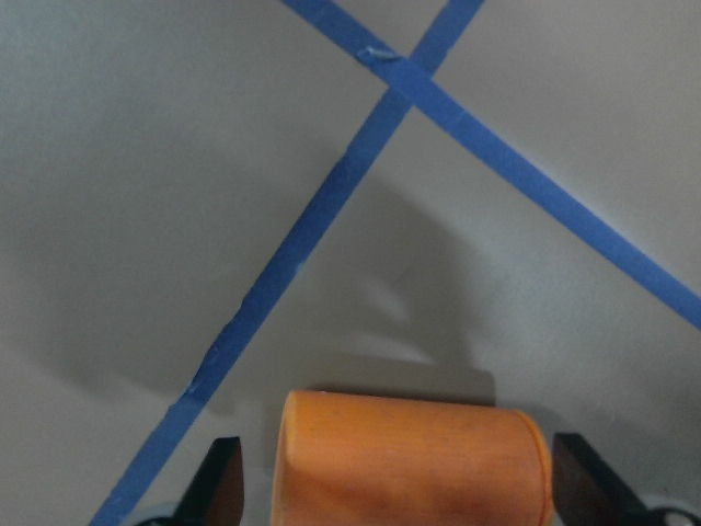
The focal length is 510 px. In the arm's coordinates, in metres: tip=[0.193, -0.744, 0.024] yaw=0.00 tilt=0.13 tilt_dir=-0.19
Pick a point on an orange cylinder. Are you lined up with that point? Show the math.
Orange cylinder: pixel (368, 460)
Going straight down, the gripper lands at: (392, 447)
Offset right in the picture ≈ -0.010 m
Offset up in the picture ≈ 0.004 m
Picture right, in the arm's axes = (cos(yaw), sin(yaw)) = (cos(0.00), sin(0.00)) = (1.000, 0.000)
Picture up, in the arm's axes = (-sin(yaw), cos(yaw)) = (0.000, 1.000)
Move = offset right × picture right + offset up × picture up = -0.010 × (1.000, 0.000) + 0.004 × (0.000, 1.000) = (-0.010, 0.004) m
New position = tip + move = (0.193, -0.744) + (-0.010, 0.004) = (0.183, -0.740) m
Length of the move = √((-0.010)² + 0.004²) = 0.011 m
Lined up (within 0.02 m)? 0.011 < 0.02, so yes
